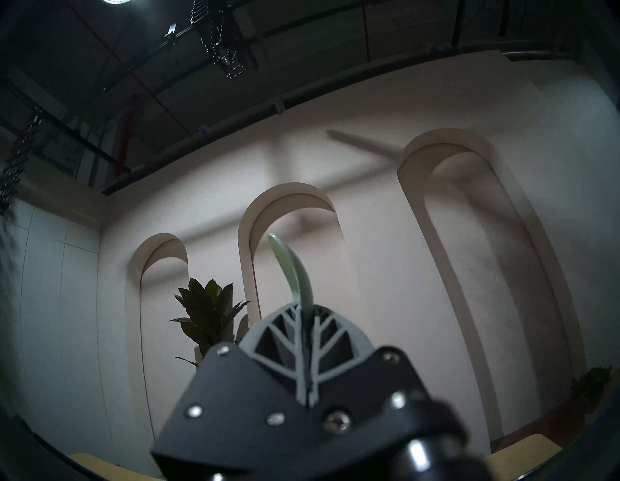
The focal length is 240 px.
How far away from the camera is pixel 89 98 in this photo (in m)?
2.304

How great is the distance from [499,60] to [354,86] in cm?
150.0

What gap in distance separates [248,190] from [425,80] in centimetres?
184.8

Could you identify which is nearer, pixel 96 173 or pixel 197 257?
pixel 197 257

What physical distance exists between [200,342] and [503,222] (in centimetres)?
225.3

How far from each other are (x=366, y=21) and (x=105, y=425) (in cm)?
585.7

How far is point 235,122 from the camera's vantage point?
223.9 centimetres

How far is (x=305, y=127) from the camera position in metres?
2.048

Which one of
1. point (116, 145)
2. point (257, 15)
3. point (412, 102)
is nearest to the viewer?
point (412, 102)

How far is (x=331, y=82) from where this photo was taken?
2078 millimetres

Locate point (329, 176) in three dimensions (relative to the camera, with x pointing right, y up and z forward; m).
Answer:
(0.176, 0.504, 1.821)

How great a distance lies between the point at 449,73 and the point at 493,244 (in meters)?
1.570

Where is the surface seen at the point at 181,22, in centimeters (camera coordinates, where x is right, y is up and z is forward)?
(-100.4, 174.8, 148.8)

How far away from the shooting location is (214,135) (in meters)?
2.305

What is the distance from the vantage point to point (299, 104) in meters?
2.161

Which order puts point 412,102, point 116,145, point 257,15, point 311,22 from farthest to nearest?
point 116,145 → point 311,22 → point 257,15 → point 412,102

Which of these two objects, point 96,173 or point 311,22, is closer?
point 311,22

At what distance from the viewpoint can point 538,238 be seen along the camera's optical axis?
134.4cm

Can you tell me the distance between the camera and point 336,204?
172.6 centimetres

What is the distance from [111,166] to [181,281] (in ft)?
8.808

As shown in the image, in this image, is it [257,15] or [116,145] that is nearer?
[257,15]

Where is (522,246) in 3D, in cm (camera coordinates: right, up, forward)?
(151.8, -3.9, 144.4)

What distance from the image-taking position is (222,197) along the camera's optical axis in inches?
80.23
